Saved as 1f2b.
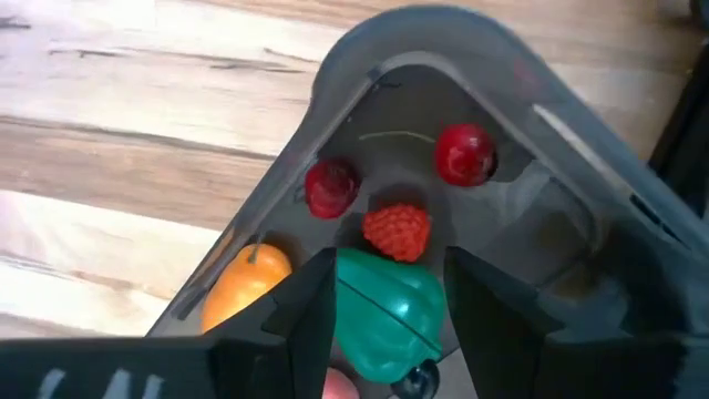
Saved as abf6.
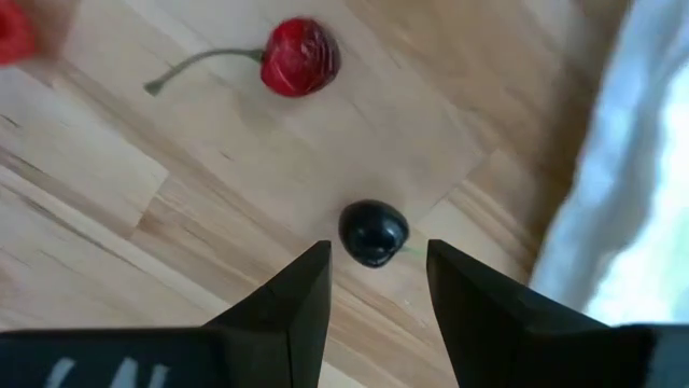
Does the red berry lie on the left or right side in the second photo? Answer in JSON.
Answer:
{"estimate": "left"}
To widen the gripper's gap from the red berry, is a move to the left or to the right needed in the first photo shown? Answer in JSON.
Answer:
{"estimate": "left"}
